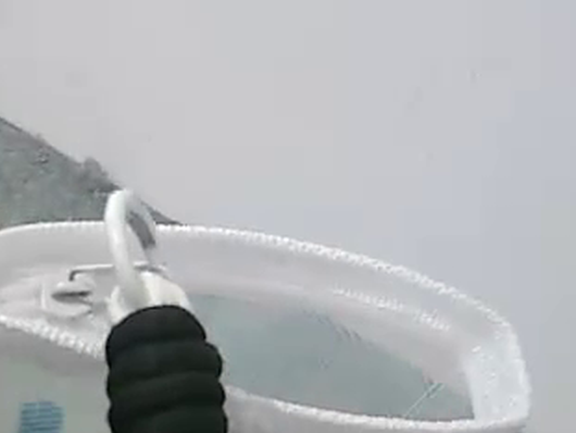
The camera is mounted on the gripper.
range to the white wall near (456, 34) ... 466 mm
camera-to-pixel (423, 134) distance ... 488 mm
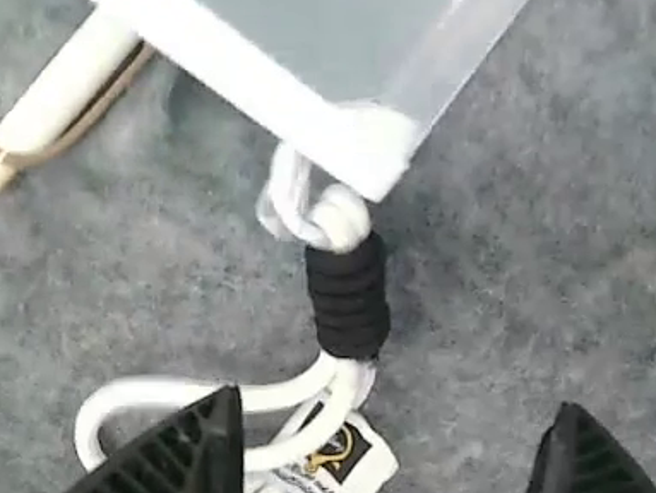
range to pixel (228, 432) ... 116 mm
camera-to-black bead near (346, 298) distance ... 157 mm
